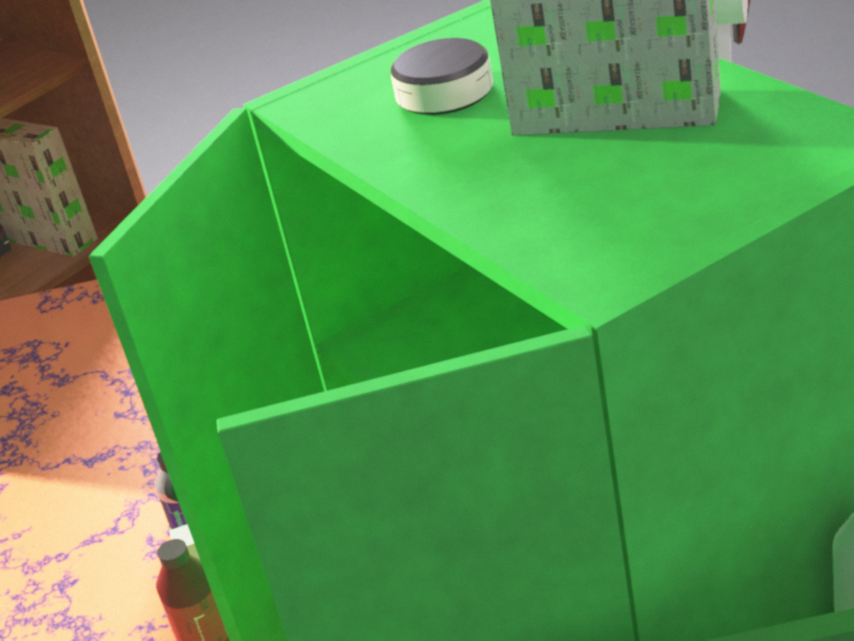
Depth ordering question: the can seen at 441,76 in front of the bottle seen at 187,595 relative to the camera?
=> yes
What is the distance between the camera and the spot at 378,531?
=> 0.97 m
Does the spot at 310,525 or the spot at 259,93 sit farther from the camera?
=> the spot at 259,93
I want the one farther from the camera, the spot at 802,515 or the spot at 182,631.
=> the spot at 182,631
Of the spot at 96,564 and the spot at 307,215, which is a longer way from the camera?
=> the spot at 96,564
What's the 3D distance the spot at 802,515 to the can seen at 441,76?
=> 0.46 m
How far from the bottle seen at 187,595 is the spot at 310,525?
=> 0.52 m
